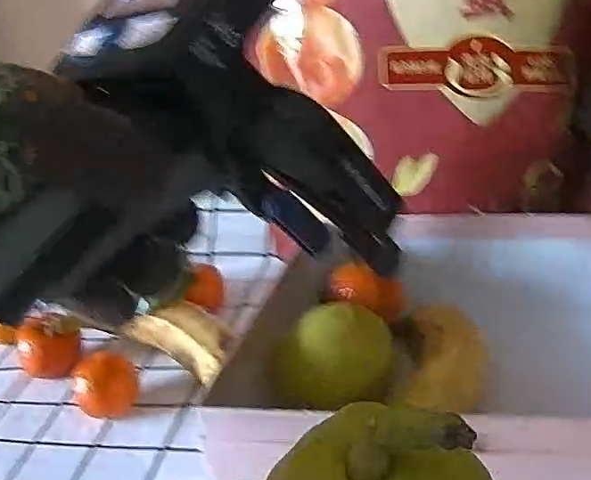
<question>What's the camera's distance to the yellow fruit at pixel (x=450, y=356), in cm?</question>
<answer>Somewhere near 32.7 cm.</answer>
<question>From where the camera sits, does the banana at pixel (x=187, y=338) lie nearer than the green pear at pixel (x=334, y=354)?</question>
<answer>No.</answer>
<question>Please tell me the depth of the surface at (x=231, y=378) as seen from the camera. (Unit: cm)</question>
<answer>The depth is 30.2 cm.</answer>
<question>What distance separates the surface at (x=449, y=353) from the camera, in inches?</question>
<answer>Its depth is about 13.0 in.</answer>
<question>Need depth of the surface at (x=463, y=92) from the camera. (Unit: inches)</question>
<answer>15.5 in.</answer>
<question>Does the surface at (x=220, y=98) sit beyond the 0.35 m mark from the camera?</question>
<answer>No.</answer>
